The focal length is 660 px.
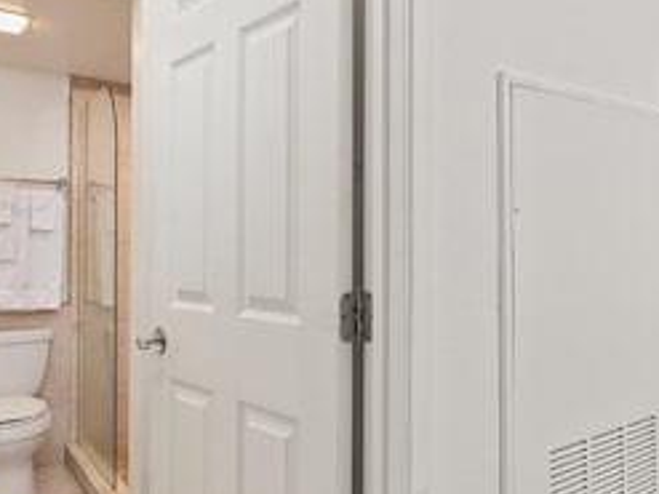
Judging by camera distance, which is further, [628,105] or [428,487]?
[628,105]

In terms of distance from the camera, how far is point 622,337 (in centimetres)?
142

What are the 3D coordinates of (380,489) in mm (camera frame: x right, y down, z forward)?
(93, 418, 1109)

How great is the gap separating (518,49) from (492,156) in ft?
0.75

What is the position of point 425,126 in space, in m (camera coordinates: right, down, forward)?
(0.17, -0.20, 1.12)

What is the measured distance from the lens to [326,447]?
118 cm

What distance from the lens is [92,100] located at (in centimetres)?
392

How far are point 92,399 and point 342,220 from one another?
9.21 ft

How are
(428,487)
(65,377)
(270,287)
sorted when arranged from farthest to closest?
(65,377) → (270,287) → (428,487)

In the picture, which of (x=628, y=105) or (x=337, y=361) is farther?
(x=628, y=105)

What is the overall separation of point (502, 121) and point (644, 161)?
0.48 m

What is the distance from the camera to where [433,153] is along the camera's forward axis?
1.13 m

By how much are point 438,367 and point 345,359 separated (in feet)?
0.55

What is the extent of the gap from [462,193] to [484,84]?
212 millimetres

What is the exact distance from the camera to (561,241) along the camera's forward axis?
1316 millimetres

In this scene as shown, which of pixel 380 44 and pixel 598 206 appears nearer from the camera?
pixel 380 44

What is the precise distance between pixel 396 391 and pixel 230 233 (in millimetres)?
548

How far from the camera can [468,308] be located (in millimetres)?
1178

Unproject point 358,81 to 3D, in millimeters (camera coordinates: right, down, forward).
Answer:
(62, -291, 1212)

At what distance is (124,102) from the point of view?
12.8 feet

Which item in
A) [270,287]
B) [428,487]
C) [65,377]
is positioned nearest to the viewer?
[428,487]

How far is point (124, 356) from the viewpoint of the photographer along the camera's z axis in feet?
10.9

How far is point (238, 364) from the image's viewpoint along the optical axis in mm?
1408
